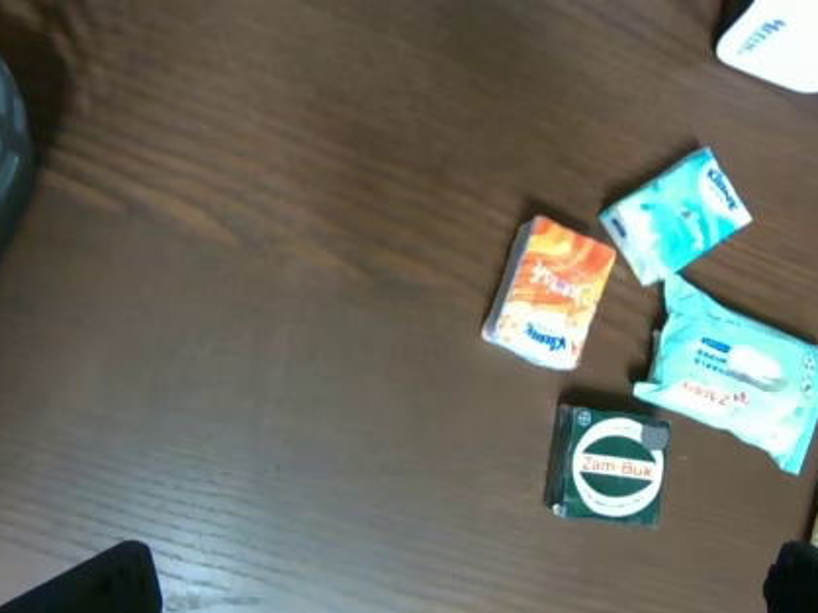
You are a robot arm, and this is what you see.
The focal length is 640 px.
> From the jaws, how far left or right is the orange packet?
5.6 cm to the right
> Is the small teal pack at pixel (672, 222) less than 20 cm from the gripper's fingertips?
no
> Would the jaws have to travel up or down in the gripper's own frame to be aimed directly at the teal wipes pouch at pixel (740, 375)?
down
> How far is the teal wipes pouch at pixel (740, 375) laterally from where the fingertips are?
16.5 cm to the right
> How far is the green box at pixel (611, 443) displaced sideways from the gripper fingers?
8.7 cm to the right
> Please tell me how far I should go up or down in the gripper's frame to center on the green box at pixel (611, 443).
13.2 cm down
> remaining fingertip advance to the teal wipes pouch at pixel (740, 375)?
about 25.7 cm
